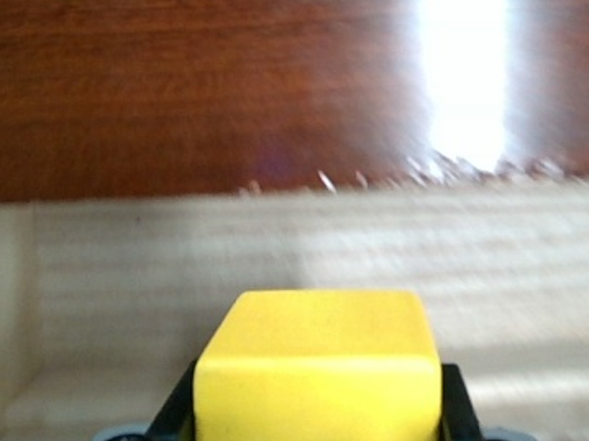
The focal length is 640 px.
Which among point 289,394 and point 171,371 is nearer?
point 289,394

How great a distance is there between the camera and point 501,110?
0.18m

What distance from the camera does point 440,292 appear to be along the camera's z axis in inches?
11.11

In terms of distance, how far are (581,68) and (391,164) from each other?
0.213 feet

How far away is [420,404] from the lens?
13.0 centimetres

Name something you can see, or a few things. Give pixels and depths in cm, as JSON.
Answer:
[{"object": "open drawer", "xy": [369, 271], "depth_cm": 28.0}, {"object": "yellow block", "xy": [319, 427], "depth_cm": 13.2}]

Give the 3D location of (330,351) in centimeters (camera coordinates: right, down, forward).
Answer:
(0.8, 2.7, 13.5)

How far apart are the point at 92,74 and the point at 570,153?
14.1cm

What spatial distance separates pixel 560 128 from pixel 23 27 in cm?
15.7

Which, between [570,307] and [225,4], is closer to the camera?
[225,4]

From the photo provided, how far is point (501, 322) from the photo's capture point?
284 millimetres

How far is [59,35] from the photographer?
0.594 feet

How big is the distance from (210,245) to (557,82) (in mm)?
157

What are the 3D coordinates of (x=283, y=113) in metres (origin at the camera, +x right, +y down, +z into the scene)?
(-0.003, -0.031, 0.183)

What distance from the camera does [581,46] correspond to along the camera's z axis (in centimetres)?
17.9

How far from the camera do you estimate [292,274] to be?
0.916ft

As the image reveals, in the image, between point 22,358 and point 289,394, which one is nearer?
point 289,394

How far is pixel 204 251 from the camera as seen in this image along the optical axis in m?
0.28
